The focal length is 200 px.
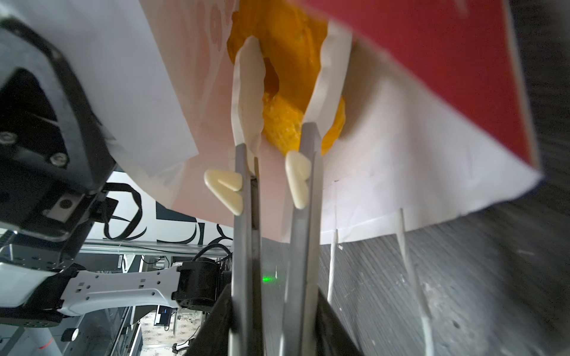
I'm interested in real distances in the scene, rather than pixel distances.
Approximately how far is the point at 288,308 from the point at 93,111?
0.12 metres

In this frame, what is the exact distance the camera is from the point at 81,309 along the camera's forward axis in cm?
35.7

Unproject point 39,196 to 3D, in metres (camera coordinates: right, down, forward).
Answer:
(-0.142, 0.009, 0.121)

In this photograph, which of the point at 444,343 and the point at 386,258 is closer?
the point at 444,343

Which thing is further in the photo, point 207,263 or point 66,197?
point 207,263

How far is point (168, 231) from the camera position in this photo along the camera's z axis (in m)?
0.73

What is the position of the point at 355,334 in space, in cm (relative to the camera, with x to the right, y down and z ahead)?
(6.3, 10.9, 15.0)

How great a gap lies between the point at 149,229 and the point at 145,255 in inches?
5.73

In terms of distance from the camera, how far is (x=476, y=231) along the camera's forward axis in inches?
3.52

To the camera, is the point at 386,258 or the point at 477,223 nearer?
the point at 477,223

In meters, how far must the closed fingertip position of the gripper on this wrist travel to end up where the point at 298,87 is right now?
0.10

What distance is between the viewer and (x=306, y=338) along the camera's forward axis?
63mm

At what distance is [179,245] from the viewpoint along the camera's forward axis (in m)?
0.77

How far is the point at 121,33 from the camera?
76 mm

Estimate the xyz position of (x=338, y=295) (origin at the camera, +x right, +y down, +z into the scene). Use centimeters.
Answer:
(5.8, 9.5, 17.5)

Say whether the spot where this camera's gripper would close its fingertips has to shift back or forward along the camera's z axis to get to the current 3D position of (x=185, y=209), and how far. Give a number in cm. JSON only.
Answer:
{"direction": "forward", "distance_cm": 6.3}

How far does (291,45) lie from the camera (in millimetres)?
106

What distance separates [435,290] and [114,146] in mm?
191

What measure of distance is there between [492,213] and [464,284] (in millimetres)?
33

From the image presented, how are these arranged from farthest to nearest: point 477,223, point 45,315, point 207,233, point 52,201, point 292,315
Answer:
point 207,233 > point 45,315 > point 52,201 > point 477,223 > point 292,315

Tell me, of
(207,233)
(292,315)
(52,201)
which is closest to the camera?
(292,315)

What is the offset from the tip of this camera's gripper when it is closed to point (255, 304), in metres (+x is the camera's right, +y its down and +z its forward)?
(-0.005, -0.009, -0.024)

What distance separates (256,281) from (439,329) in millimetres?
99

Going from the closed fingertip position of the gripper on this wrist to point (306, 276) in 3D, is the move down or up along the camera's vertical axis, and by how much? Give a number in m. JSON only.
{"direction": "up", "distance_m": 0.021}

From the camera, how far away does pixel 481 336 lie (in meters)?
0.08

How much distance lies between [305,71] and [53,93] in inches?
4.54

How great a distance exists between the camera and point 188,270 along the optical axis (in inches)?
15.86
